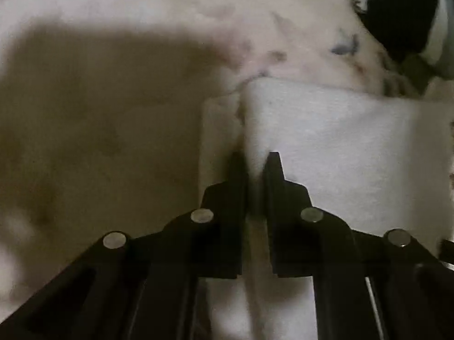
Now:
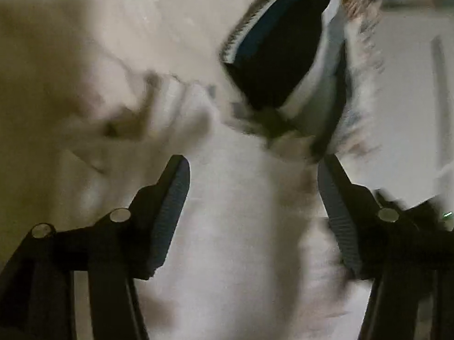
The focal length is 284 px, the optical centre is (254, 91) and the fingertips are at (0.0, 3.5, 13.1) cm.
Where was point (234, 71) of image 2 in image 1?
[368, 21]
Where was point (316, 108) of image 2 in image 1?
out of view
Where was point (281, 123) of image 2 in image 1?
[426, 69]
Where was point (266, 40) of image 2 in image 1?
out of view
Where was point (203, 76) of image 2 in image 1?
[345, 25]
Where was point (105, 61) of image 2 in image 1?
[247, 7]
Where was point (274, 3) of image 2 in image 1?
out of view
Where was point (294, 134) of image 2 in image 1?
[439, 79]
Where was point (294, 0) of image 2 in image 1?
out of view
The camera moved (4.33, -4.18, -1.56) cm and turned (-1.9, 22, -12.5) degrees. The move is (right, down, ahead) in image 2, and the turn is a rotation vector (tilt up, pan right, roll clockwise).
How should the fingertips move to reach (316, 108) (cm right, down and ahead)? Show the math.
Match in image 1: out of view, so can't triangulate
Estimated depth ≈ 35.6 cm
Right of the camera = (x − centre x) × depth / focal length = (316 − 254) × 35.6 / 284 = 7.8 cm
Down from the camera = (y − centre y) × depth / focal length = (108 − 91) × 35.6 / 284 = 2.1 cm
Offset = (right, down, depth) − fingertips = (7.8, 2.1, 35.6) − (0.0, 3.5, 13.1) = (7.8, -1.4, 22.5) cm
Is that point where the fingertips would close? no
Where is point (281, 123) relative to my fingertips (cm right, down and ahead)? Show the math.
Match in image 1: (426, 69)
Lens distortion: significant, but it mostly cancels in the depth
With the camera's turn undone = (426, 69) rotated by (1.9, -22, 12.5) degrees = (302, 85)
Parallax in y = 85 − 123 = -38 px
Pixels from centre = 85 − 91 = -6 px
Depth = (focal length × move down − pixels from centre × move ahead) / parallax = (284 × (-4.18) − (-6) × (-1.56)) / (-38) = (-1187.12 − 9.36) / (-38) = -1196.48 / (-38) = 31.5 cm
Right of the camera = (x − centre x) × depth / focal length = (281 − 254) × 31.5 / 284 = 3.0 cm
Down from the camera = (y − centre y) × depth / focal length = (123 − 91) × 31.5 / 284 = 3.5 cm
Offset = (right, down, depth) − fingertips = (3.0, 3.5, 31.5) − (0.0, 3.5, 13.1) = (3.0, 0.0, 18.4) cm
Is that point where the fingertips would close? no
